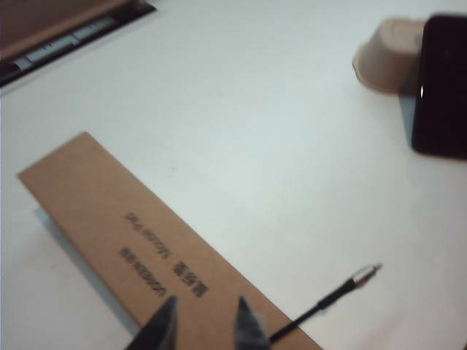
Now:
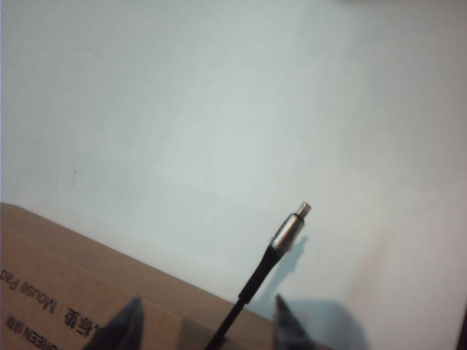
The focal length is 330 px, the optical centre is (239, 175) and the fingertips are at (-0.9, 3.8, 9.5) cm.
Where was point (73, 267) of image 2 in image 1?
[192, 234]
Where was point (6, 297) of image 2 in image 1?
[128, 233]
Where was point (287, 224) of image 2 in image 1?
[366, 270]
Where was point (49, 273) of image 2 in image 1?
[171, 231]
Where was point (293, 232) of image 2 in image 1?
[367, 277]
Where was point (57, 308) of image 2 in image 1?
[170, 257]
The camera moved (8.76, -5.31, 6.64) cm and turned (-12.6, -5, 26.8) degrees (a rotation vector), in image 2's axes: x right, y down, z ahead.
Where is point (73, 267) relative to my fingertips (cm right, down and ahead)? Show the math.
Same point in image 1: (192, 234)
Lens distortion: small
With the camera's turn undone = (192, 234) rotated by (12.6, 5, -26.8) degrees = (235, 171)
Shift in x = 235 - 73 = 162 px
Pixels from centre = 235 - 239 = -4 px
Depth = (focal length × move right - pixels from centre × move ahead) / shift = (330 × 8.76 - (-4) × 6.64) / 162 = (2890.8 - (-26.56)) / 162 = 2917.36 / 162 = 18.0 cm
Right of the camera = (x - centre x) × depth / focal length = (73 - 239) × 18.0 / 330 = -9.1 cm
Down from the camera = (y - centre y) × depth / focal length = (267 - 175) × 18.0 / 330 = 5.0 cm
Offset = (right, down, depth) - fingertips = (-9.1, 5.0, 18.0) - (-0.9, 3.8, 9.5) = (-8.2, 1.2, 8.5) cm
Between the fingers? no
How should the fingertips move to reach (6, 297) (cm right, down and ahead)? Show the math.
Same point in image 1: (128, 233)
Lens distortion: small
With the camera's turn undone = (128, 233) rotated by (12.6, 5, -26.8) degrees = (181, 197)
Shift in x = 181 - 6 = 175 px
Pixels from centre = 181 - 239 = -58 px
Depth = (focal length × move right - pixels from centre × move ahead) / shift = (330 × 8.76 - (-58) × 6.64) / 175 = (2890.8 - (-385.12)) / 175 = 3275.92 / 175 = 18.7 cm
Right of the camera = (x - centre x) × depth / focal length = (6 - 239) × 18.7 / 330 = -13.2 cm
Down from the camera = (y - centre y) × depth / focal length = (297 - 175) × 18.7 / 330 = 6.9 cm
Offset = (right, down, depth) - fingertips = (-13.2, 6.9, 18.7) - (-0.9, 3.8, 9.5) = (-12.3, 3.1, 9.2) cm
Between the fingers? no
